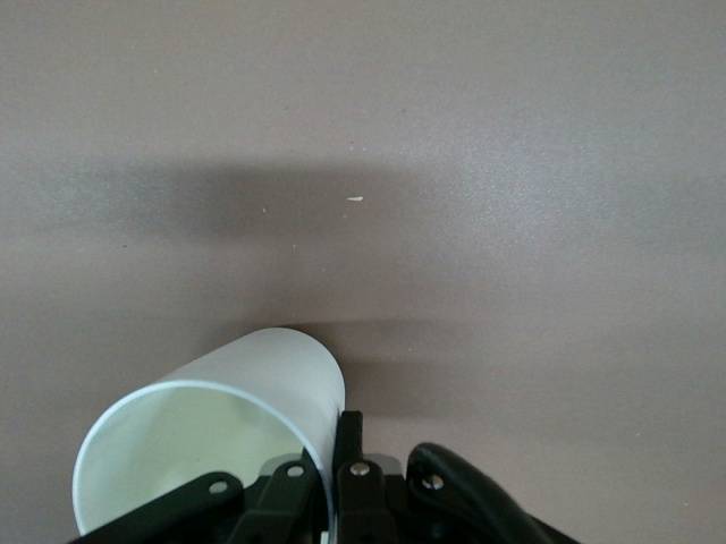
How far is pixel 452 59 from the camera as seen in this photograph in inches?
6.80

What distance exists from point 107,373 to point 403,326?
0.14 meters

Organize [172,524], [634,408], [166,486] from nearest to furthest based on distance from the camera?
[172,524]
[166,486]
[634,408]

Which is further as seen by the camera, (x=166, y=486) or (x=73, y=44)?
(x=73, y=44)

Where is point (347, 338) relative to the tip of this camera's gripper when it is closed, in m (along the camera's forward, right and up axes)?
(0.029, 0.003, 0.032)

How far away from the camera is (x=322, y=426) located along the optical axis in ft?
0.42

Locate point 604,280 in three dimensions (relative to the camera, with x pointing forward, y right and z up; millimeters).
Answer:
(184, 100, -3)

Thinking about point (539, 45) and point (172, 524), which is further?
point (539, 45)

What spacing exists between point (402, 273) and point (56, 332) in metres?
0.16

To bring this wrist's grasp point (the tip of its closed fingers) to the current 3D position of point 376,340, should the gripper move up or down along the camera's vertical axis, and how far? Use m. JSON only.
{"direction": "up", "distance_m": 0.031}

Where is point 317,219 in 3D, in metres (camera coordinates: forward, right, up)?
(0.185, -0.020, 0.023)

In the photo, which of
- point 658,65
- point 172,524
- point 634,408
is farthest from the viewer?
point 634,408

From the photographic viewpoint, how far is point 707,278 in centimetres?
18.2

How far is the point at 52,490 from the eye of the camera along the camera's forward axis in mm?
211

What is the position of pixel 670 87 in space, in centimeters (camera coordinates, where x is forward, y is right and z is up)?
(17.1, 12.0, 7.3)

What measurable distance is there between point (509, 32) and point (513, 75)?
16 millimetres

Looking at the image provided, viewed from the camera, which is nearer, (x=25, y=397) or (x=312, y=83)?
(x=312, y=83)

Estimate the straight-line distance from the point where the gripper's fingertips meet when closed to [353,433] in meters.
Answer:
0.03

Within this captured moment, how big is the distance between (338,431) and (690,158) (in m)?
0.17

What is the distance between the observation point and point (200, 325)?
0.639ft

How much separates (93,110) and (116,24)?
0.04 metres

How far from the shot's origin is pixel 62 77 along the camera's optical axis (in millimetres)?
180

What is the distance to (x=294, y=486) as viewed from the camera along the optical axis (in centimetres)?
11.0

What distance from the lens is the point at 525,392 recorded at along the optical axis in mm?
193

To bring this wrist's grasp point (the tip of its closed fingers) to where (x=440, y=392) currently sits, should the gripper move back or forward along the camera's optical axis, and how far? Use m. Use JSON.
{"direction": "forward", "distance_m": 0.031}

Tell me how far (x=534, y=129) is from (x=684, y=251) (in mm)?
81

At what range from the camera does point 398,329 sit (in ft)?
0.63
